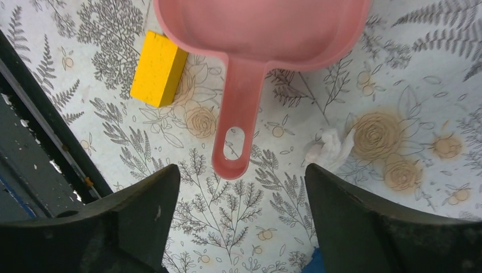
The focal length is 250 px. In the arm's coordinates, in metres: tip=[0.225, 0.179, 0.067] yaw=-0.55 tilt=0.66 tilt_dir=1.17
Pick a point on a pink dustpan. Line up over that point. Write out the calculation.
Pink dustpan: pixel (265, 35)
Going straight down, the gripper lands at: (245, 158)
Gap right in the image: about 0.010 m
Gap up in the image: about 0.086 m
Image right, in the arm's axes = (cos(yaw), sin(yaw)) = (cos(-0.55), sin(-0.55)) = (0.853, -0.523)
Image up, in the arm's axes = (-sin(yaw), cos(yaw)) = (0.523, 0.853)
Move = gap right * image right + gap up * image up = 0.010 * (0.853, -0.523) + 0.086 * (0.523, 0.853) = (0.054, 0.068) m
New position = tip + move = (0.225, 0.179) + (0.054, 0.068) = (0.279, 0.247) m
Length of the move = sqrt(0.054^2 + 0.068^2) = 0.087 m
Already lined up (within 0.02 m)? 0.087 >= 0.02, so no
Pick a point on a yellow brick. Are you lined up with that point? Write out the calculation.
Yellow brick: pixel (163, 57)
Going straight down, the gripper lands at: (245, 158)
Gap right in the image: about -0.060 m
Gap up in the image: about 0.070 m
Image right, in the arm's axes = (cos(yaw), sin(yaw)) = (cos(-0.55), sin(-0.55)) = (0.853, -0.523)
Image up, in the arm's axes = (-sin(yaw), cos(yaw)) = (0.523, 0.853)
Move = gap right * image right + gap up * image up = -0.060 * (0.853, -0.523) + 0.070 * (0.523, 0.853) = (-0.015, 0.091) m
New position = tip + move = (0.225, 0.179) + (-0.015, 0.091) = (0.210, 0.270) m
Length of the move = sqrt((-0.015)^2 + 0.091^2) = 0.092 m
Lined up (within 0.02 m)? 0.092 >= 0.02, so no
